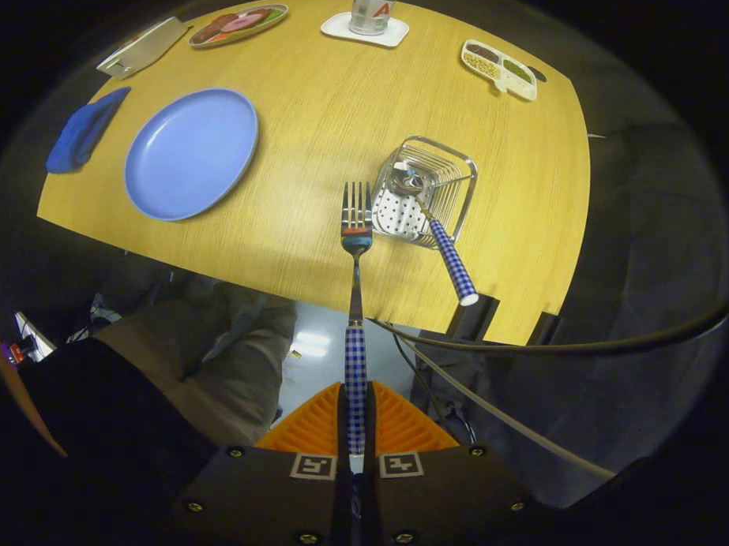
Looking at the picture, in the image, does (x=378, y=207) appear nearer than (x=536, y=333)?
Yes

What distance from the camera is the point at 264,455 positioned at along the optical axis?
2.29 inches

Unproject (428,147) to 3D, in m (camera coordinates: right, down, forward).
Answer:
(0.084, -0.189, 0.294)

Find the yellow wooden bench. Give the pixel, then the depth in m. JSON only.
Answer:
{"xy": [321, 110], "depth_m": 0.266}

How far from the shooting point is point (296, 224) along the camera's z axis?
0.974ft

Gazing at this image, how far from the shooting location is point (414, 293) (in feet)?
1.101

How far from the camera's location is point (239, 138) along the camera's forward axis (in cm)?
25.1

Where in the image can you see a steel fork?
[356,252]

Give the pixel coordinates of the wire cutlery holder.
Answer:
[426,188]

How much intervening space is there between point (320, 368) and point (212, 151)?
1183 mm

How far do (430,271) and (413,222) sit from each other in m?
0.080

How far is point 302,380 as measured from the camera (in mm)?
1196

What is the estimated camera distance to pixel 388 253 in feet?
1.049

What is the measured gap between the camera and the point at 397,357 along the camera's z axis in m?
1.222

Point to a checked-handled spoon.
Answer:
(434, 227)

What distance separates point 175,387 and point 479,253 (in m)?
0.458

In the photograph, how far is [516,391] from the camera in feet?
2.510

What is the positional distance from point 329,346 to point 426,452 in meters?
1.171

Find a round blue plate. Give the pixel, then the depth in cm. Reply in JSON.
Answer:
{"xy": [191, 154], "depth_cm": 24.8}

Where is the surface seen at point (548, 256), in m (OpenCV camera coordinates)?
(0.301, -0.035, 0.347)

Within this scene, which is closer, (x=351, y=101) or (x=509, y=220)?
(x=351, y=101)

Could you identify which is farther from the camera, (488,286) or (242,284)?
(488,286)
